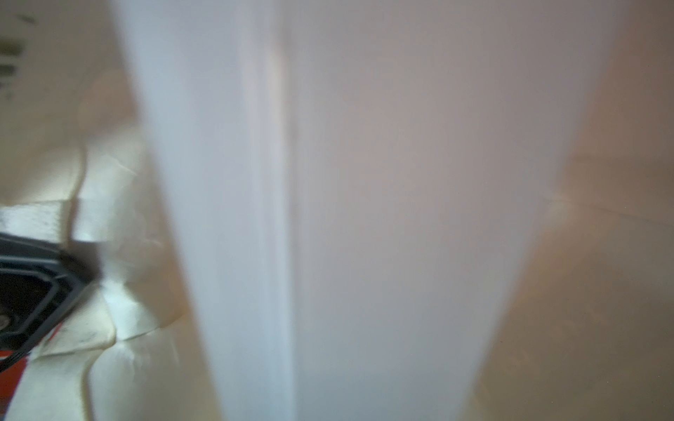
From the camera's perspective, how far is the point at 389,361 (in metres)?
0.09

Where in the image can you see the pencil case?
(364, 218)

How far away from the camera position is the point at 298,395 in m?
0.12

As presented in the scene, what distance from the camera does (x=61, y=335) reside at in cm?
11.7

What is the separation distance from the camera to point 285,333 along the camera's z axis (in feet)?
0.30

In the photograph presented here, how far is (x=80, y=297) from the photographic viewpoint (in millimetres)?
118

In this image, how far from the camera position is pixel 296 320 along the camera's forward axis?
9.1cm

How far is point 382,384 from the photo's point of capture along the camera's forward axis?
6.6 cm

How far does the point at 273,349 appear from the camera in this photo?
9.4 cm
